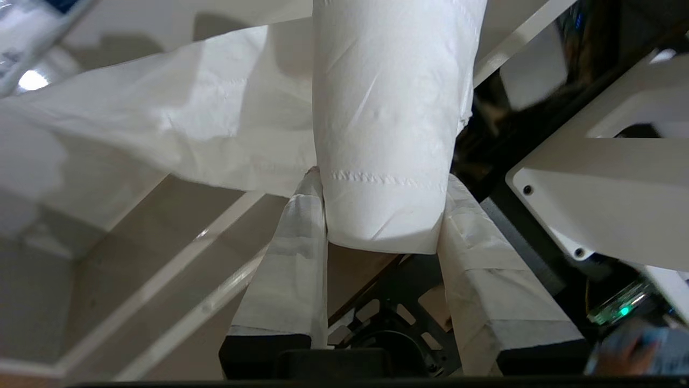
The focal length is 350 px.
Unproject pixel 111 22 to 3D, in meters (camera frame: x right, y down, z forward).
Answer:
(-0.235, -0.175, 0.348)

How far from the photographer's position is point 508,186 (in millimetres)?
376

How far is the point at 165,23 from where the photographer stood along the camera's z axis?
1.198 ft

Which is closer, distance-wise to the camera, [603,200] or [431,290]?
[603,200]

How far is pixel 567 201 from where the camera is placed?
33.8 cm

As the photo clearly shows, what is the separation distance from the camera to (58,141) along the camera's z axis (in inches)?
15.17

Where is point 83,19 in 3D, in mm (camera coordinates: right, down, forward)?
(-255, -173, 337)

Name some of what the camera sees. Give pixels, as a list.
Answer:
- roll (382, 108)

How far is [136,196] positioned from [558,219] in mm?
500

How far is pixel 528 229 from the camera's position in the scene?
38.3cm

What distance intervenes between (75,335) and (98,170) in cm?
18.5

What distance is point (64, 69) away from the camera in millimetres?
353

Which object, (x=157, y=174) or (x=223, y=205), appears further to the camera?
(x=157, y=174)

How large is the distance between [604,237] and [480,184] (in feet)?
0.404

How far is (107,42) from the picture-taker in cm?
35.5

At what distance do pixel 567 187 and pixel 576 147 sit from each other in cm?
3.9

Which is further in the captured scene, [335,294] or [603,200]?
[335,294]

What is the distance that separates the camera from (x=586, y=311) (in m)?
0.399
